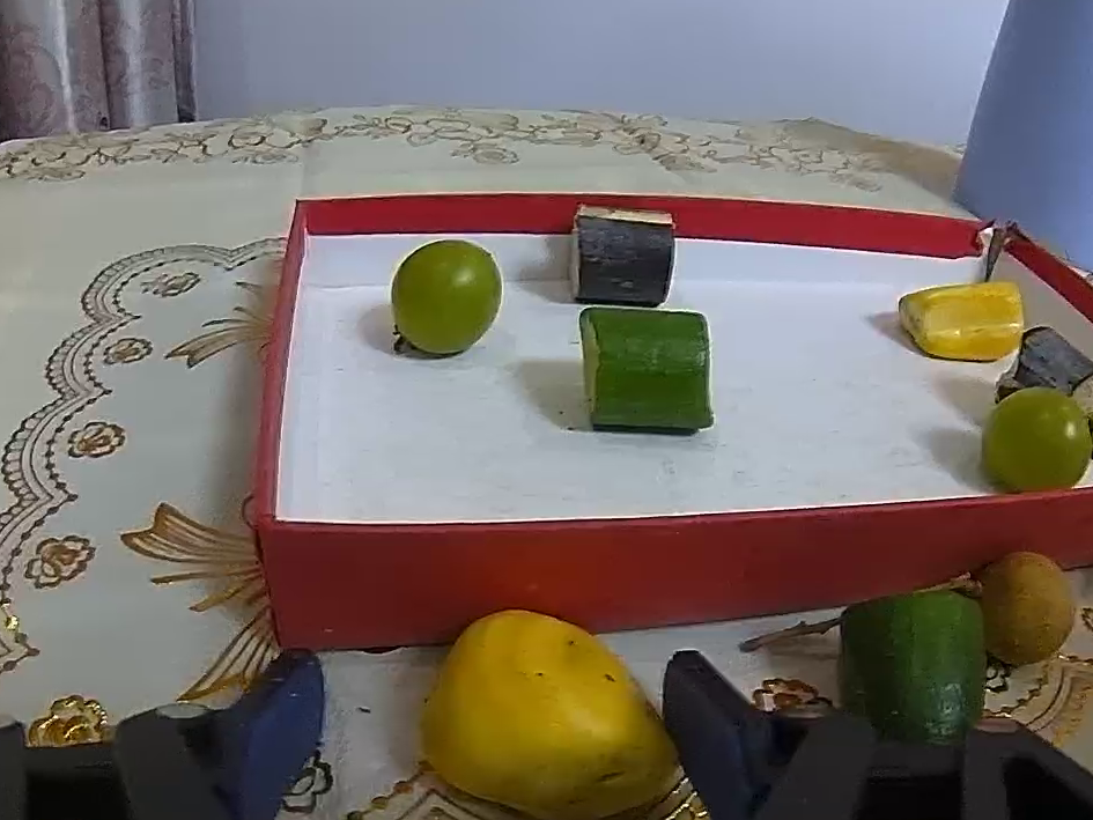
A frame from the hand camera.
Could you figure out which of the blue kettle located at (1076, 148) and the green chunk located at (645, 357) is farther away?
The blue kettle
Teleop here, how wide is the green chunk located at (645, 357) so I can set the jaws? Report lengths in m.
0.033 meters
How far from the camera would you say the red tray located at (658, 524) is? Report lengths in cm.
15.8 centimeters
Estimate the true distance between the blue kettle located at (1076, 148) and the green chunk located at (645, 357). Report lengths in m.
0.396 meters
